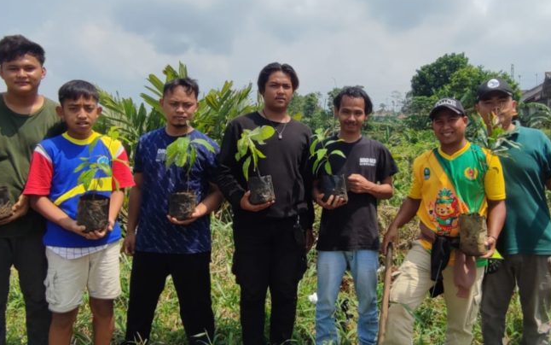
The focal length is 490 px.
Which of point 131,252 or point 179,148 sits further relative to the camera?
point 131,252

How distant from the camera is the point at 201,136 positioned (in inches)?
123

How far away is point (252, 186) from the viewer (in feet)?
9.37

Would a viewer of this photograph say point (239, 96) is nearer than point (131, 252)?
No

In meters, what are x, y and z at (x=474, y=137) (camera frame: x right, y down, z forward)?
(1.24, -0.22, 2.97)

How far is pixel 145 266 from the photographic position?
314 cm

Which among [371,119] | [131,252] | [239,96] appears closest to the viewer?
[131,252]

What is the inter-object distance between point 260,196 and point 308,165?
454mm

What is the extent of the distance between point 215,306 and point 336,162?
1.83m

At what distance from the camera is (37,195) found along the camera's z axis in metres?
2.79

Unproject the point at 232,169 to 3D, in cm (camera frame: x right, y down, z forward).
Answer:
(-26, -2, 314)

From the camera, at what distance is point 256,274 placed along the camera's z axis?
3.07 meters

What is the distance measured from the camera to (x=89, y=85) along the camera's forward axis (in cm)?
290

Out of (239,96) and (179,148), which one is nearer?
(179,148)

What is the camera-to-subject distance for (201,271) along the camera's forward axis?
3.17 meters

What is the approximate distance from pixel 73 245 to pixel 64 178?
38 cm

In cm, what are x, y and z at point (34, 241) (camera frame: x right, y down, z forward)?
(-139, 40, 302)

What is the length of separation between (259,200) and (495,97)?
5.20ft

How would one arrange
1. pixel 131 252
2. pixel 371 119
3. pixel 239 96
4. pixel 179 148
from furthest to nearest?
pixel 371 119 → pixel 239 96 → pixel 131 252 → pixel 179 148

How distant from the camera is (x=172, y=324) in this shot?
3921mm

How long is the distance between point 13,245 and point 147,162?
872mm

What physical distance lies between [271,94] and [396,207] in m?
3.39

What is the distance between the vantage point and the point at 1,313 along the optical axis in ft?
10.0
